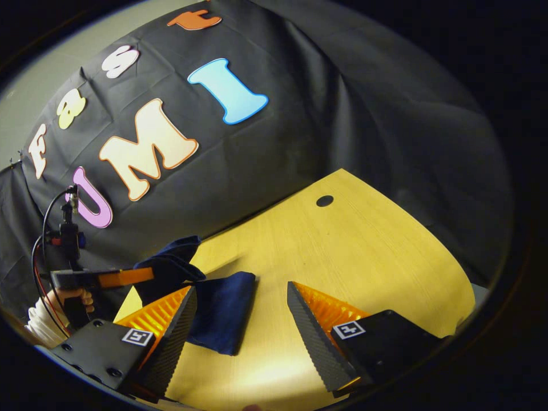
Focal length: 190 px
1. Is it the case that point (313,96) is closer to the camera than point (279,251)?
A) Yes
B) No
B
2. Checking: how far is point (290,326) from my camera right now?
A) 26.6 centimeters
B) 13.4 centimeters
A
3. Estimate the real-world distance between point (279,251) and point (374,116).
A) 74.9 centimeters
B) 40.9 centimeters
A
4. Need depth of point (153,117) from the camera.
A) 112.4 centimeters
B) 51.5 centimeters
B
5. What distance separates point (281,233) from the camera?
A) 12.6 centimeters
B) 6.0 centimeters
C) 54.8 centimeters
D) 26.3 centimeters
C
